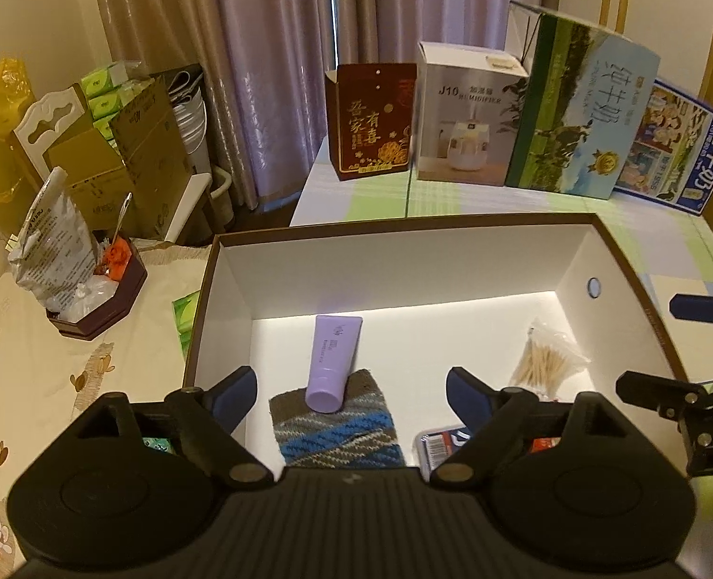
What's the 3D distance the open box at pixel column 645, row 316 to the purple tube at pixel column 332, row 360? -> The distance is about 261 mm.
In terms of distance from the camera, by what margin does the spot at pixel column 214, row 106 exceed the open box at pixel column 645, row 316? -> 997 mm more distance.
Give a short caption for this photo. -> A robot gripper hovers over a large open box holding a few small household items.
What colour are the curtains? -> Greyish purple
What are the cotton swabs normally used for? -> They are used for cleaning small areas or applying ointment or makeup.
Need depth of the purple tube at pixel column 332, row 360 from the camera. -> I'd say 276 mm.
